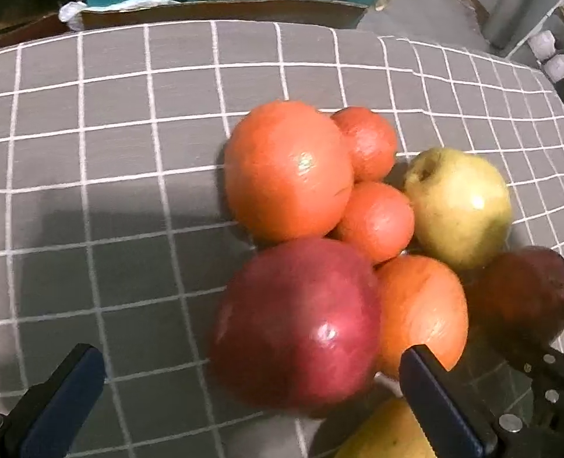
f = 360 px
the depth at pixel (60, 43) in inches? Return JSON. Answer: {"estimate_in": 6.4}
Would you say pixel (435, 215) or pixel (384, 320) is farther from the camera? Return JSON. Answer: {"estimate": "pixel (435, 215)"}
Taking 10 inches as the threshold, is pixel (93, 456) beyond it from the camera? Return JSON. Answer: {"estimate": false}
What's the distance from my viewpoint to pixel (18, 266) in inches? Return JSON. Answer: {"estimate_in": 5.2}
